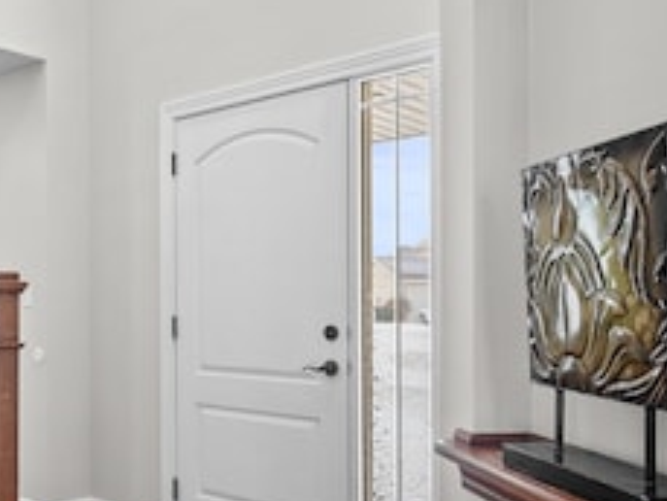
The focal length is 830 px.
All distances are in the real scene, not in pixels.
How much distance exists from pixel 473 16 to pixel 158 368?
2692mm

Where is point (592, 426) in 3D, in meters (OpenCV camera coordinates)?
(0.41, 0.30, 1.54)

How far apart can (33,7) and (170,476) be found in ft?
7.98

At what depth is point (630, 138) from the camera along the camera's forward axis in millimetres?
1246

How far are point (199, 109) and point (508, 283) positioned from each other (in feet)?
8.18

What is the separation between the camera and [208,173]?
3.84m

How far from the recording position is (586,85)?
158 cm

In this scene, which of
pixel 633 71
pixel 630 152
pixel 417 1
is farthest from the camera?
pixel 417 1

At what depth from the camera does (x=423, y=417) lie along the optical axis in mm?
3257

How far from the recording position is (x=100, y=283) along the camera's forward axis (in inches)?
166

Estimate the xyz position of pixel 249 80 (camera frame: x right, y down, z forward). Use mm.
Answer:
(-401, -753, 3725)

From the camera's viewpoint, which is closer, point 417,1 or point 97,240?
point 417,1

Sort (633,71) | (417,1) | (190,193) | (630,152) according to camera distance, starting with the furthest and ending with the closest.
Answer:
(190,193) > (417,1) > (633,71) > (630,152)

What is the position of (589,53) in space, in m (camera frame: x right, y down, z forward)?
(0.41, -0.33, 1.57)

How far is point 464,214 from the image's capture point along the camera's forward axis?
1.75 metres

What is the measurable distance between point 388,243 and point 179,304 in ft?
3.66

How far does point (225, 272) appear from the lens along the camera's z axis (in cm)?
376

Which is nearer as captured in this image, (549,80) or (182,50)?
(549,80)

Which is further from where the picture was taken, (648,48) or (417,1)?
(417,1)

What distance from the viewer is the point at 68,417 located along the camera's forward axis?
13.5 ft

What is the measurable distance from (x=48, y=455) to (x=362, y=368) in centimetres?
178

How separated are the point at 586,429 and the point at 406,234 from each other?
1.82 meters

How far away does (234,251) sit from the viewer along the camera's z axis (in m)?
3.74
